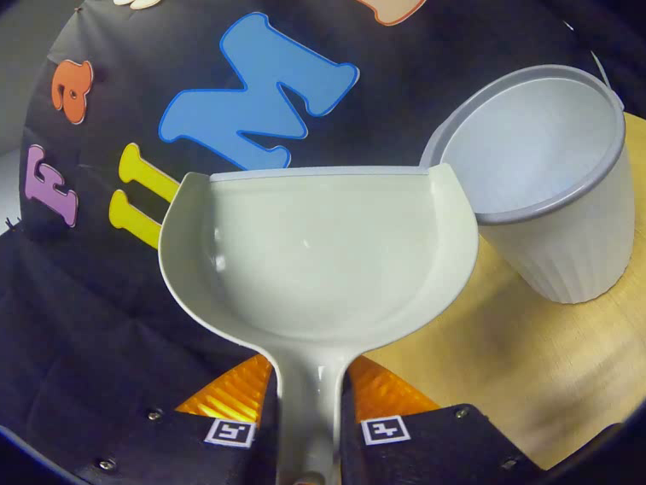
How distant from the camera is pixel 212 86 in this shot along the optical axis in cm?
39.4

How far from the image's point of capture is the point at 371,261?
0.180m

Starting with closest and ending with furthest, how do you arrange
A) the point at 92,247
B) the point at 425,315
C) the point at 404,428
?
the point at 404,428 < the point at 425,315 < the point at 92,247

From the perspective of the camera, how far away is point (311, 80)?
39.4cm

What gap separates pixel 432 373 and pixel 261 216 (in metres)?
0.304

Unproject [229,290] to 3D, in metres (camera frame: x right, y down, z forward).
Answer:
(-0.063, 0.038, 0.175)

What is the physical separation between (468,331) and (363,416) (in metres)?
0.273

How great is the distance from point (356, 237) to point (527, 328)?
241 millimetres

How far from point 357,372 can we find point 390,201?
13.3 centimetres

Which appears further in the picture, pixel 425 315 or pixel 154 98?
pixel 154 98

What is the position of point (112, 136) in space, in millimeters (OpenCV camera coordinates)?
(-477, -271, 437)

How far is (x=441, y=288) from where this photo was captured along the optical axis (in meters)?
0.151

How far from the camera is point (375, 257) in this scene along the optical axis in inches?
7.12

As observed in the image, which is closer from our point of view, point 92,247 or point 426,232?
point 426,232

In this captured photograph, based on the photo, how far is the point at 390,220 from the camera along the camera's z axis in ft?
0.621

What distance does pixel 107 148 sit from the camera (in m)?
0.454

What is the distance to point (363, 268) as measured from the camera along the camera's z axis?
0.179 meters

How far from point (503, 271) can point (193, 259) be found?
0.354 metres

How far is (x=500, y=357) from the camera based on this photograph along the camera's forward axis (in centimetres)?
23.7

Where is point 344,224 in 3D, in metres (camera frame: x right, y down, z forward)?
(0.015, -0.014, 0.190)

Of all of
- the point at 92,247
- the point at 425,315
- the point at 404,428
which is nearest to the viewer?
the point at 404,428

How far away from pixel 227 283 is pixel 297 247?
56 millimetres

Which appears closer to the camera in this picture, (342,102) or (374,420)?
(374,420)
